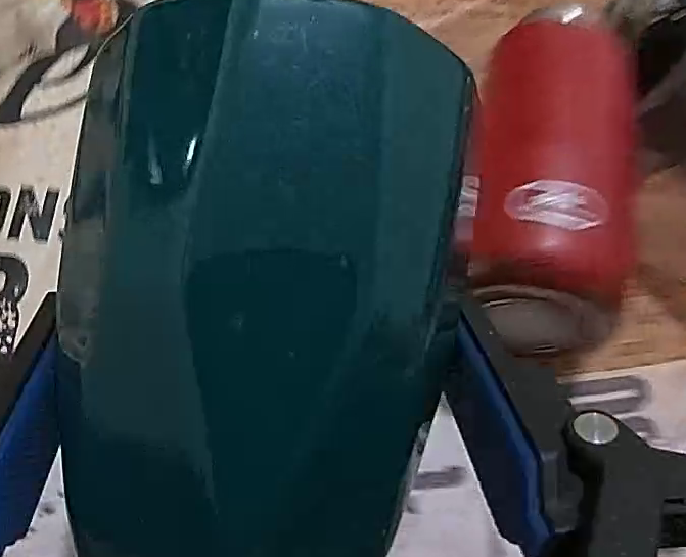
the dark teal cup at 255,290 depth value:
83 mm
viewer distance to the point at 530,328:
175 mm
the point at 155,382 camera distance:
86 mm
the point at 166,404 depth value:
86 mm
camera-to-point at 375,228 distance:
85 mm
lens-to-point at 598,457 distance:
80 mm
